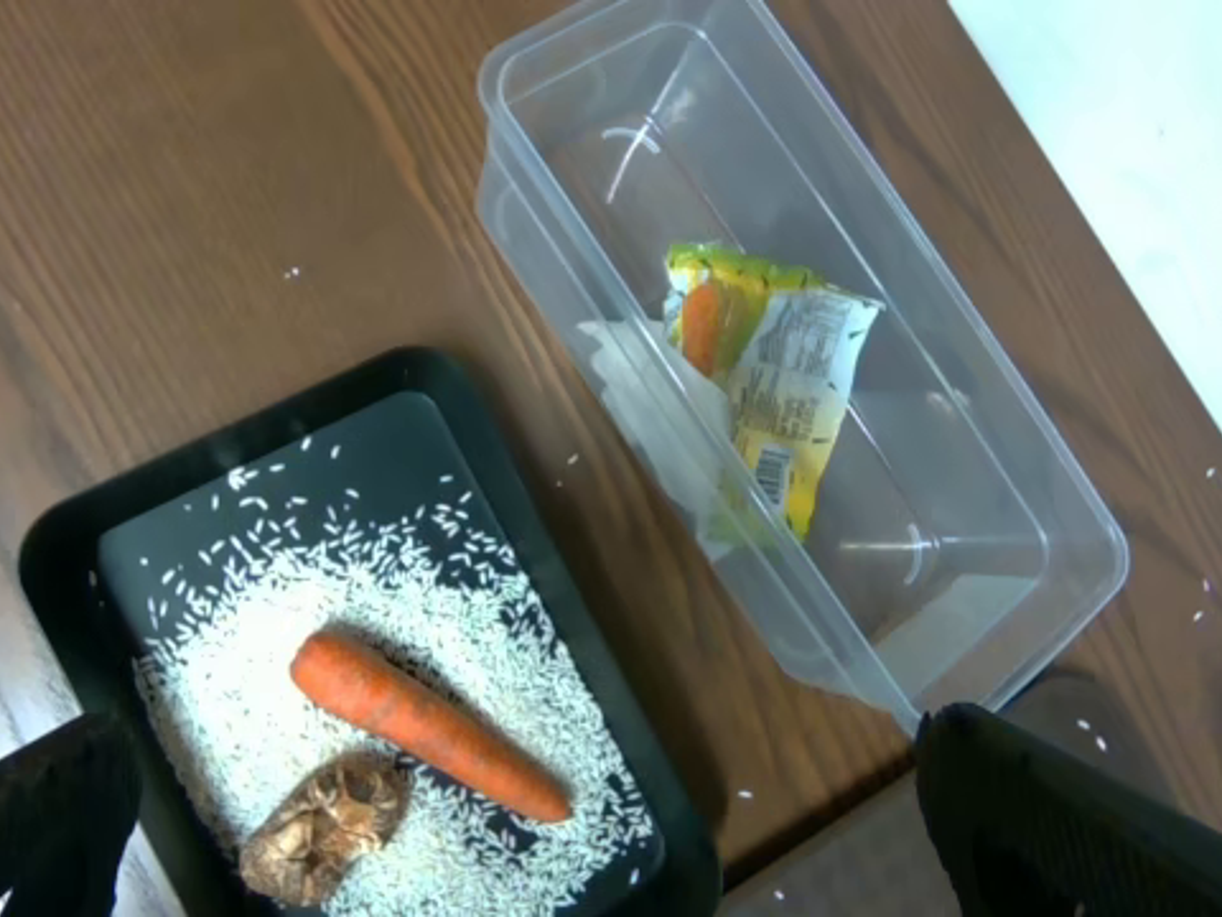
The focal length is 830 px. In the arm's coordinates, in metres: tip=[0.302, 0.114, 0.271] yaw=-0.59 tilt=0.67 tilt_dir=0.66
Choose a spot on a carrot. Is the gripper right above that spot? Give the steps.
Carrot: at (347, 676)
Going straight down, the gripper lands at: (370, 640)
Offset right in the picture ~ -0.011 m
Offset up in the picture ~ -0.013 m
Picture right, in the arm's axes = (cos(yaw), sin(yaw)) = (cos(-0.59), sin(-0.59)) = (0.831, -0.556)
Picture up, in the arm's axes = (-sin(yaw), cos(yaw)) = (0.556, 0.831)
Move = offset right * picture right + offset up * picture up = -0.011 * (0.831, -0.556) + (-0.013) * (0.556, 0.831) = (-0.016, -0.005) m
Target = tip + move = (0.302, 0.114) + (-0.016, -0.005) = (0.286, 0.109) m
Distance to move = sqrt((-0.016)**2 + (-0.005)**2) = 0.017 m
Lined up (within 0.02 m)? 0.017 < 0.02, so yes
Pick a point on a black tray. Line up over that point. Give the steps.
Black tray: at (92, 632)
Going straight down, the gripper lands at: (370, 640)
Offset right in the picture ~ -0.113 m
Offset up in the picture ~ 0.003 m
Picture right, in the arm's axes = (cos(yaw), sin(yaw)) = (cos(-0.59), sin(-0.59)) = (0.831, -0.556)
Picture up, in the arm's axes = (-sin(yaw), cos(yaw)) = (0.556, 0.831)
Move = offset right * picture right + offset up * picture up = -0.113 * (0.831, -0.556) + 0.003 * (0.556, 0.831) = (-0.092, 0.065) m
Target = tip + move = (0.302, 0.114) + (-0.092, 0.065) = (0.210, 0.179) m
Distance to move = sqrt((-0.092)**2 + 0.065**2) = 0.113 m
Lined up before moving (within 0.02 m)? 0.113 >= 0.02, so no
